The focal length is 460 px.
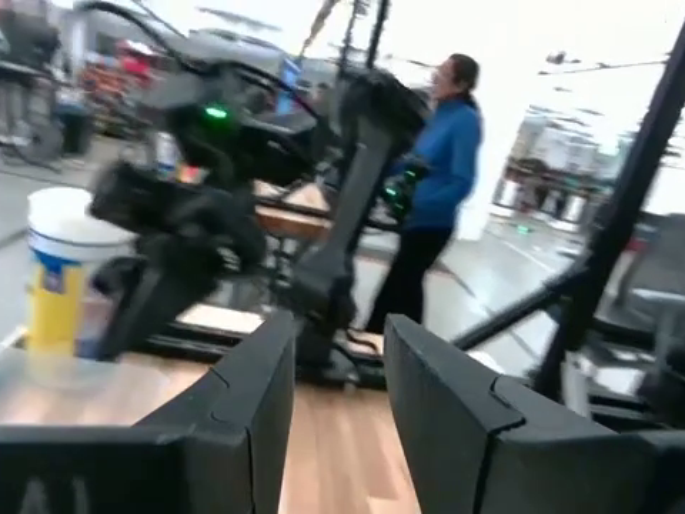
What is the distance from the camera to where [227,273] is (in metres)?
0.33

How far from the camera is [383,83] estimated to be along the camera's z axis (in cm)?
55.2

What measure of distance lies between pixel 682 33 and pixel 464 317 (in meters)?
2.85

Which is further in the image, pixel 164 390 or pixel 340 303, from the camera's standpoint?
pixel 340 303

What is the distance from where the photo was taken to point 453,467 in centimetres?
7.3

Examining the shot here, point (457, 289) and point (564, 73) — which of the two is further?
point (564, 73)

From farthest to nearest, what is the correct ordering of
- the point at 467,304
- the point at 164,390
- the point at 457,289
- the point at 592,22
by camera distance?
the point at 592,22
the point at 457,289
the point at 467,304
the point at 164,390

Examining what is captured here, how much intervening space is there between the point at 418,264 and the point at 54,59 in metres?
4.84

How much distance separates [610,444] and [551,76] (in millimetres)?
5403

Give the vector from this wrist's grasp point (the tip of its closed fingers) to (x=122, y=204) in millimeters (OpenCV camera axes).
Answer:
(-163, -58, 217)

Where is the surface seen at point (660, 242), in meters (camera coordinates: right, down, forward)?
(1.543, -0.072, 2.375)

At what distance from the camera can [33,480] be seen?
0.106ft

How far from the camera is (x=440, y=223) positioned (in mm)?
1873

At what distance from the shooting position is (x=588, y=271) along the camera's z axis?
66.1cm

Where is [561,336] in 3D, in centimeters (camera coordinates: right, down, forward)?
(31.4, 11.5, 69.0)

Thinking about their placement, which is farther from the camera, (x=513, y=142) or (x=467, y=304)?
(x=513, y=142)

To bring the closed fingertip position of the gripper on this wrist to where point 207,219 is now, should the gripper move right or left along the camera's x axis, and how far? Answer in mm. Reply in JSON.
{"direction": "left", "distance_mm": 91}

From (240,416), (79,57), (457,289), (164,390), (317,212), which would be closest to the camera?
(240,416)

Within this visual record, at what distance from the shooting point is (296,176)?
442 millimetres

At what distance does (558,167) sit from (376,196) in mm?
4828

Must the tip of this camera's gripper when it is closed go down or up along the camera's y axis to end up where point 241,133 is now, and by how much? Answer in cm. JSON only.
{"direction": "up", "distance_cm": 12.4}

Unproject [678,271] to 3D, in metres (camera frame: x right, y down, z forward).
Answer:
(1.538, 0.070, 2.241)

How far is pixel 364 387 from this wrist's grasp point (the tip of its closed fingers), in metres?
0.59

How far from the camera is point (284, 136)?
1.375ft

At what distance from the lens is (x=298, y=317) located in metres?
0.65

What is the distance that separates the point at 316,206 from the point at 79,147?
4363mm

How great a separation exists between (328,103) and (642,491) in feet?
1.66
